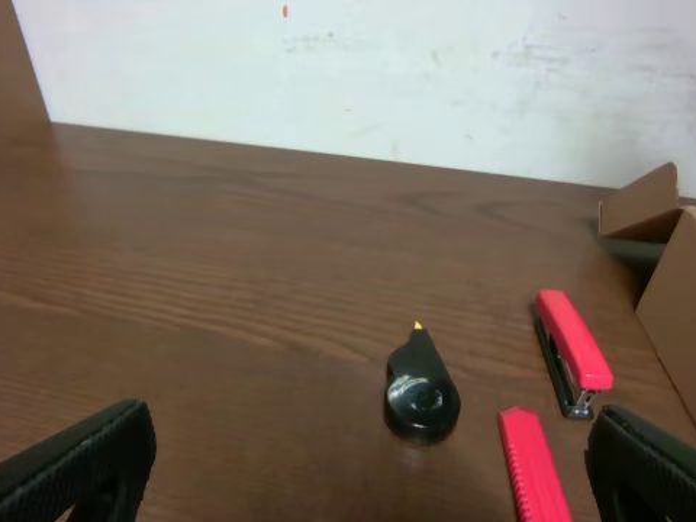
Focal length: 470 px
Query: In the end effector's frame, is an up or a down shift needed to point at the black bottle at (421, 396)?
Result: Down
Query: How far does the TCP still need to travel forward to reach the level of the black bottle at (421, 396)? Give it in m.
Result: 0.144 meters
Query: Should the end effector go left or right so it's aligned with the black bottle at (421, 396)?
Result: Right
